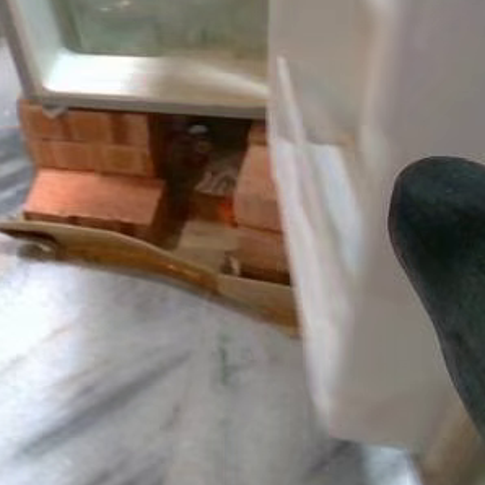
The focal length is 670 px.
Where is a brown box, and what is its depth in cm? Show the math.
Location: (122, 204)
Endpoints: (29, 196), (163, 211)
Size in the image = sqrt((163 - 29)**2 + (211 - 196)**2) = 135 px
Real size ~ 20.9 cm
Distance from the camera = focal length * real size / size in the image = 670 * 20.9 / 135 = 103.7 cm
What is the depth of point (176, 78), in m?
0.90
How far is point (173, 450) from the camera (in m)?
0.80
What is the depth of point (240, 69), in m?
0.89
